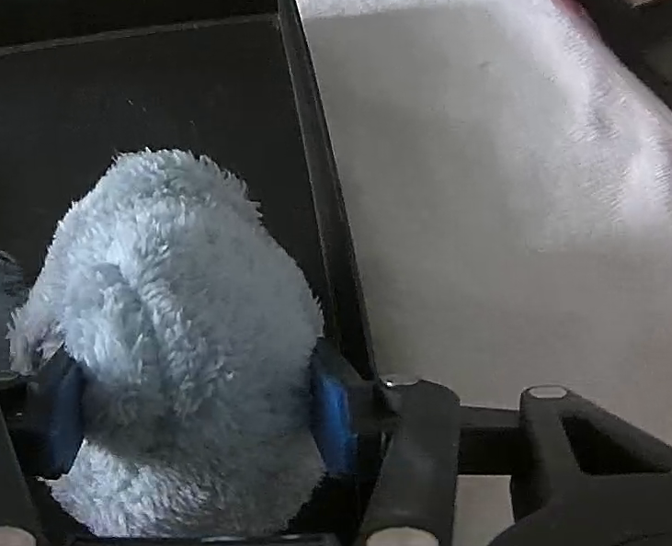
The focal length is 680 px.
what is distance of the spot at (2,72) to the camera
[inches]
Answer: 10.7 inches
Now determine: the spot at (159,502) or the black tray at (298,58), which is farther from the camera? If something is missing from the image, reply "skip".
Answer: the black tray at (298,58)
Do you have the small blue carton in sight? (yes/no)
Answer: no
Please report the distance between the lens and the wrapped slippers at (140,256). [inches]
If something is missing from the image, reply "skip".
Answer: skip
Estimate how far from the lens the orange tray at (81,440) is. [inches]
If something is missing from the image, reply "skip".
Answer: skip
